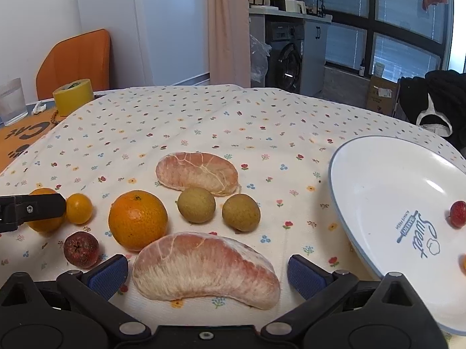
If a vertical line is drawn on the image halfway between the peeled pomelo segment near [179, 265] and the dark red fruit near [81, 245], is the peeled pomelo segment to its right or left?
Right
To keep a tool well away from the peeled pomelo segment, on which side of the dark red fruit near [81, 245] should it wait, right or left in the image?
Left
To slip past the small orange fruit near [138, 215] without contact, should the gripper travel along the right or left part of the frame?
Right
